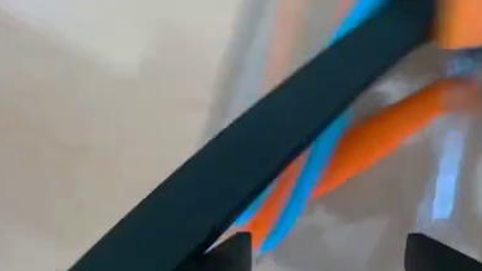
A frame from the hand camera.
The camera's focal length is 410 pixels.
Prompt: How far must the jaws travel forward to reach the level of the orange spatula at (x=397, y=127)? Round it. Spell it out.
Response: Six centimetres.

Prompt: How far the fingers are from the black handle at (x=273, y=134)? Round it. Spell it out.
Response: Four centimetres.

Prompt: wrist camera vertical offset from the gripper's centerline to the orange spatula at (x=397, y=127)
Round it. Spell it out.
Response: Two centimetres up.

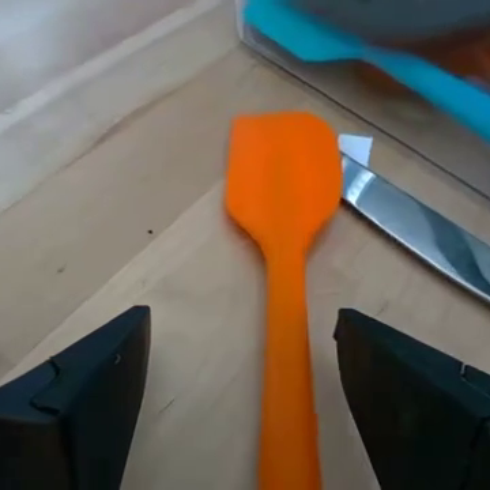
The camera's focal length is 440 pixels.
Prompt: How far must the jaws travel forward to reach the level of the orange spatula at (x=285, y=178)? Round it. Spell it out.
Response: Four centimetres.

Prompt: How far the fingers are from the steel utensil at (x=468, y=266)? Round it. Spell it out.
Response: Seven centimetres.

Prompt: wrist camera vertical offset from the gripper's centerline to the orange spatula at (x=285, y=178)
Round it. Spell it out.
Response: Three centimetres up.

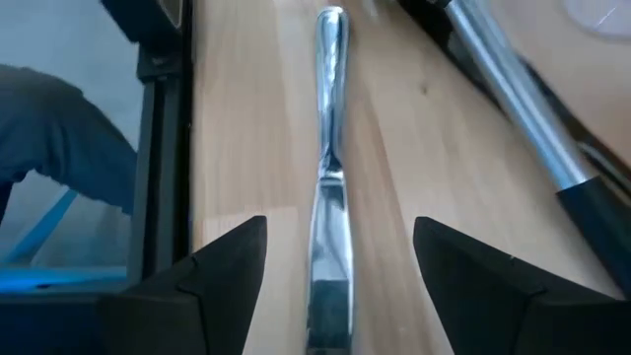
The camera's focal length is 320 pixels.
Prompt: How far must the jaws travel forward to reach the level of the steel utensil at (x=328, y=177)? Round it. Spell it out.
Response: Five centimetres.

